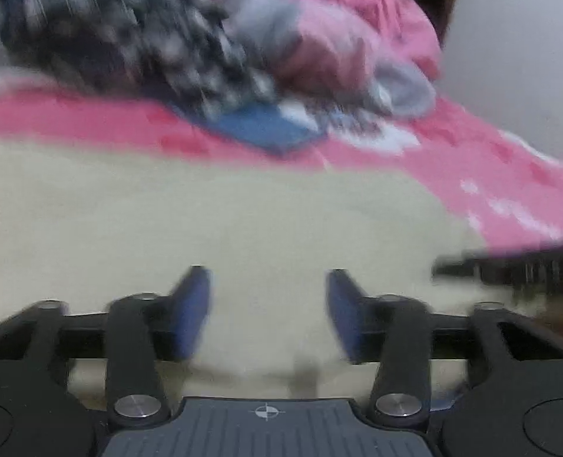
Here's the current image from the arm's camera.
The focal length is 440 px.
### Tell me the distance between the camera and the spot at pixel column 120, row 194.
About 25.3 centimetres

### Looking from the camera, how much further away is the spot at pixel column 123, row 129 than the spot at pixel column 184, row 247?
About 19.3 centimetres

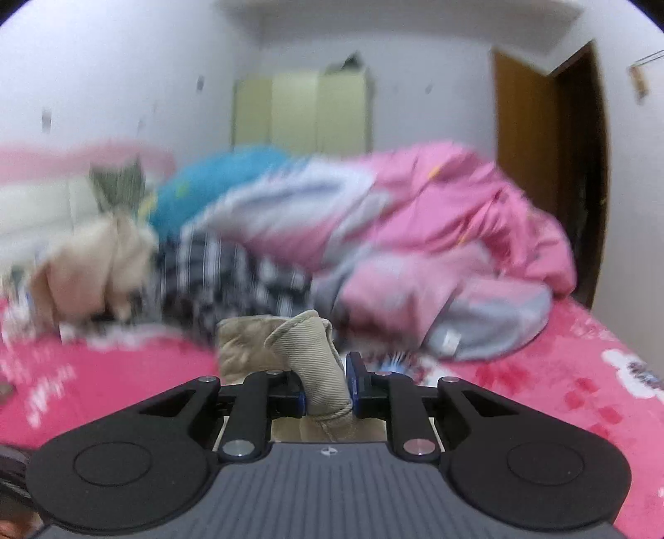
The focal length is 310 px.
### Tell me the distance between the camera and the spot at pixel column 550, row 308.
About 67.7 centimetres

